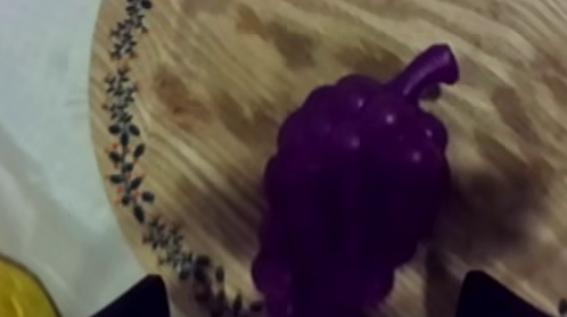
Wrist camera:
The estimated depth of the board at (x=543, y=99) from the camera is 0.17 meters.
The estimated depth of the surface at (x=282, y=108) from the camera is 0.21 meters.
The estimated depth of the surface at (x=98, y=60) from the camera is 0.23 meters.
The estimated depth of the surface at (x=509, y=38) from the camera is 0.18 meters.
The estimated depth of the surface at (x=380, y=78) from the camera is 0.19 meters.
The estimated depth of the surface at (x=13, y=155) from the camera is 0.26 meters.
